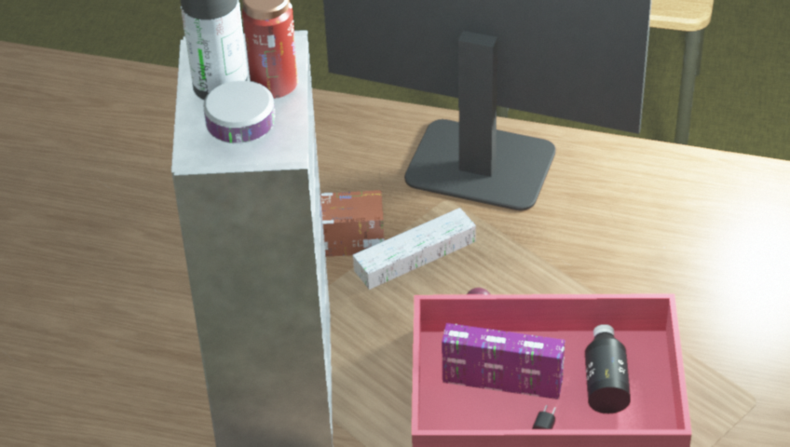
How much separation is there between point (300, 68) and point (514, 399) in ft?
2.030

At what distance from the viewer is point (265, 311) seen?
2.297 meters

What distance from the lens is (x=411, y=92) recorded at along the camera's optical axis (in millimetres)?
4054

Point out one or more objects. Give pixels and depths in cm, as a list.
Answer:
- bottle [606, 372]: 251.8 cm

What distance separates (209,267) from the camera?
88.02 inches

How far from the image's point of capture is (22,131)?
118.75 inches

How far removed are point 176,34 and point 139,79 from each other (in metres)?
1.143

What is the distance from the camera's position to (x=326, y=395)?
7.939 ft

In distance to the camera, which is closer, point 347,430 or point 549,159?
point 347,430

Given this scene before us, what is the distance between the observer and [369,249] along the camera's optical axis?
2.743m

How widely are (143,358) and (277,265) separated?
0.490 m

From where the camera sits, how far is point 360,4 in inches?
108.72

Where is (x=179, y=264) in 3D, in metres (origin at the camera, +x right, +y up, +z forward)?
(-0.336, -0.063, 2.784)

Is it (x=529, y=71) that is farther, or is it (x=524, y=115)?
(x=524, y=115)

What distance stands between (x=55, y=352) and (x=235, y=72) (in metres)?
0.678

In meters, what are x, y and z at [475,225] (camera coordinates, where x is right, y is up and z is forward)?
(0.125, -0.004, 2.773)

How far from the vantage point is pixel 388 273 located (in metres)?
2.731

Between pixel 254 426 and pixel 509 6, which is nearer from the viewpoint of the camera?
pixel 254 426
